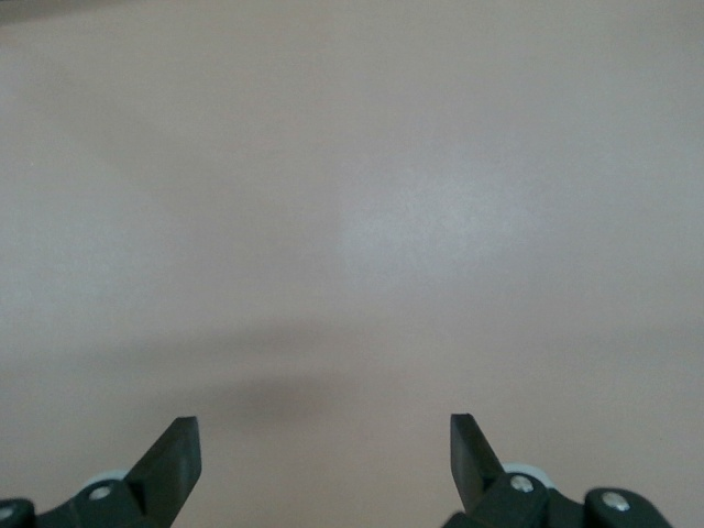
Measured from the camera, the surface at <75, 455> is 50.9 centimeters away.
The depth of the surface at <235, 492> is 51.0 centimeters.
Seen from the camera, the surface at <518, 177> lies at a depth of 50.8 centimeters.
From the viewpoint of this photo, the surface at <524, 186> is 50.8 centimeters away.
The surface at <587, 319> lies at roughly 50.9 centimeters from the camera.
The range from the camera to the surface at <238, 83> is 50.9 centimeters.
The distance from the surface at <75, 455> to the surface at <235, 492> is 19.9 centimeters.
